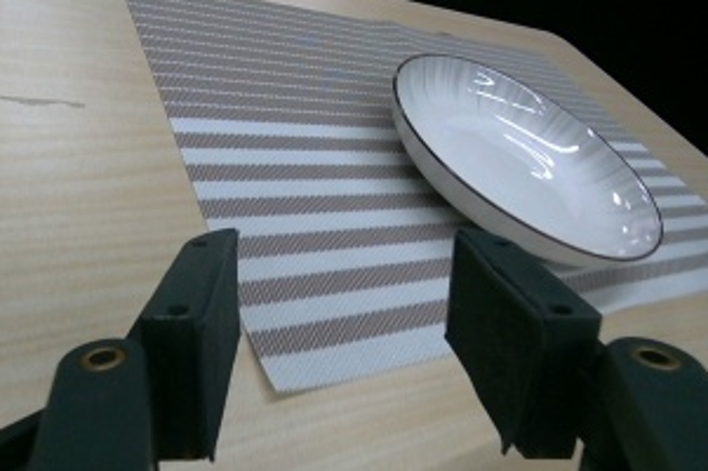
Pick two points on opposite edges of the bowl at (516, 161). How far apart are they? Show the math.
True size ≈ 17.3 cm
Opposite edges: (394, 82), (650, 253)
Apparent size = sqrt((650 - 394)^2 + (253 - 82)^2) = 308 px
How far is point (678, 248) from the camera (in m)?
0.37
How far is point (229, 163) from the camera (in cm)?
25.0
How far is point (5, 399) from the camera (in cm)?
14.5
